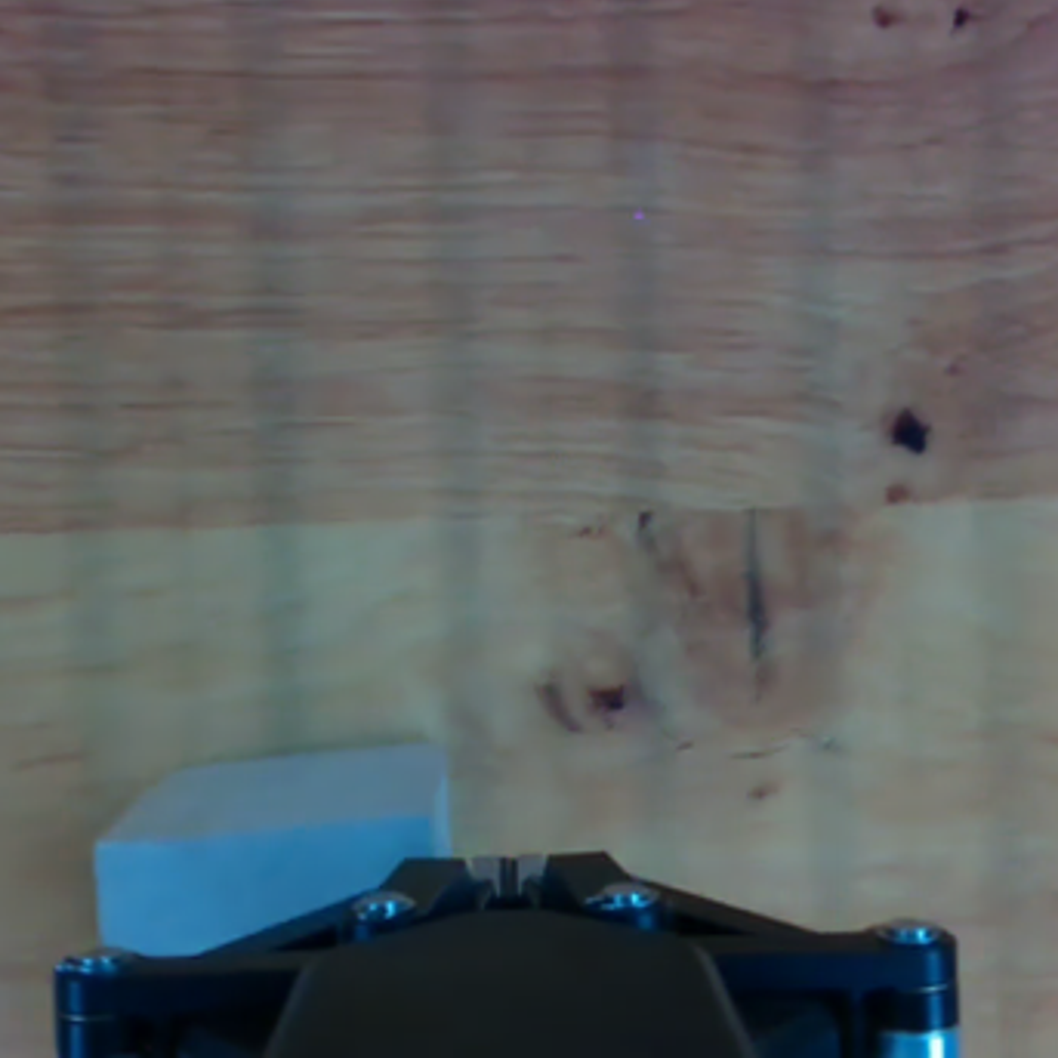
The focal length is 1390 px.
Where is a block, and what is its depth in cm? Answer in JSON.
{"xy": [272, 846], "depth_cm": 23.9}
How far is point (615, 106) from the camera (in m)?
0.307
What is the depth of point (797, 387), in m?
0.313
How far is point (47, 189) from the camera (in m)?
0.299
